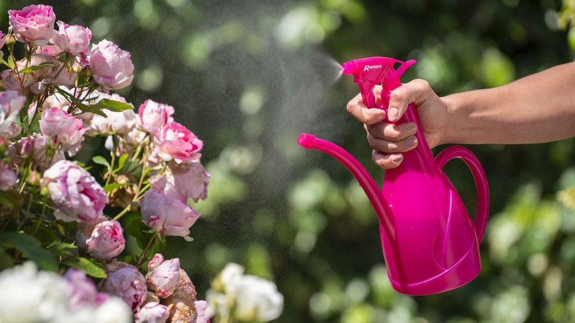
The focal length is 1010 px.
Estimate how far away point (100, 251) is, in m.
0.961
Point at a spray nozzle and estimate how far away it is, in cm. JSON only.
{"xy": [376, 76], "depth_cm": 119.9}
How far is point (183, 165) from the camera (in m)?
1.004
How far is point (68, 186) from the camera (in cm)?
91.3
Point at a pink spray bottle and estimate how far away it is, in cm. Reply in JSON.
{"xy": [417, 198], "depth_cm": 121.3}
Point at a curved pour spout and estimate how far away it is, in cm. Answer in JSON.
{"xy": [358, 176], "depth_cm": 121.2}
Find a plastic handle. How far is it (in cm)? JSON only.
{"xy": [478, 183], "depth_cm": 133.7}
